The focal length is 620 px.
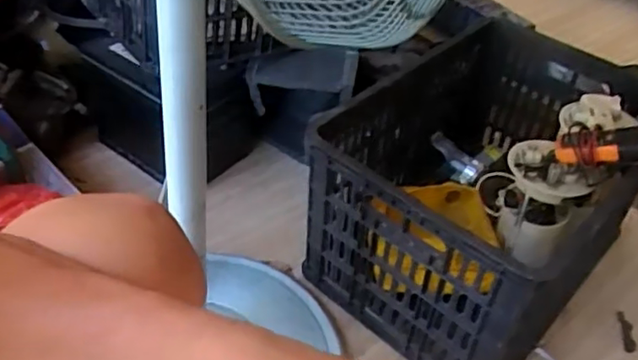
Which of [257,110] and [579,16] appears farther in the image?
[579,16]

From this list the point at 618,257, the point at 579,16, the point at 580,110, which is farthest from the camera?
the point at 579,16

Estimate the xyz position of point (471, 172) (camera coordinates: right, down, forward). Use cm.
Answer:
(24.6, -1.2, 100.5)

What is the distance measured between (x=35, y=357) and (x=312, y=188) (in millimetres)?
565

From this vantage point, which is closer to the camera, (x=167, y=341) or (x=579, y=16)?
(x=167, y=341)

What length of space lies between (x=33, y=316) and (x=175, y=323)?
0.06 meters

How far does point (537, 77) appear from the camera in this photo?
1.04m

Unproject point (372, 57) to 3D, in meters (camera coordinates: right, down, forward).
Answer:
(0.088, -0.201, 1.009)

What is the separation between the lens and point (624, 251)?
996mm

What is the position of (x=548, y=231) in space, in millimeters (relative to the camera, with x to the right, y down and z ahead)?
(312, 69, 848)

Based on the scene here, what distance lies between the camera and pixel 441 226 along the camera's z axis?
26.57 inches

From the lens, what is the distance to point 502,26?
0.99 meters

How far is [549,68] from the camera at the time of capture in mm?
1029

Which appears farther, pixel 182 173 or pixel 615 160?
pixel 615 160

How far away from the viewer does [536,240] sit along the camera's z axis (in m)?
0.85

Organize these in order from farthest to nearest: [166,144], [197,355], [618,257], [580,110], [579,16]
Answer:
[579,16] → [618,257] → [580,110] → [166,144] → [197,355]

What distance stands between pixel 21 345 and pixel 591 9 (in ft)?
5.55

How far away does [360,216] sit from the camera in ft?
2.50

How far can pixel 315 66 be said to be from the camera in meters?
0.92

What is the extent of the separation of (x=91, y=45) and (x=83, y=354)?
2.772 feet

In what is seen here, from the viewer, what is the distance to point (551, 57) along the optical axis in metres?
1.02

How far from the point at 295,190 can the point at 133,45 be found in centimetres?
35.5

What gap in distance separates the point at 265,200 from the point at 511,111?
1.494 ft
